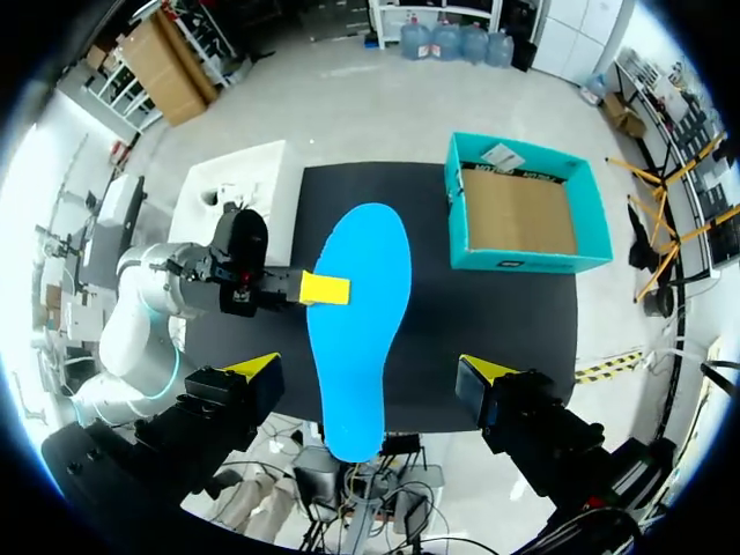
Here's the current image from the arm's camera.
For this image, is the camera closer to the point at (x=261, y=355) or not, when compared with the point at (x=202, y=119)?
Yes.
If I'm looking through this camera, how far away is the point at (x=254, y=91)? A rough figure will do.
195 centimetres.
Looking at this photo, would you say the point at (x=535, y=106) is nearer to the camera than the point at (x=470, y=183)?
No.
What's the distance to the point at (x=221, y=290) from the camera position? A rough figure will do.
19 centimetres.
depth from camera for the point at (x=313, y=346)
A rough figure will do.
21 centimetres.
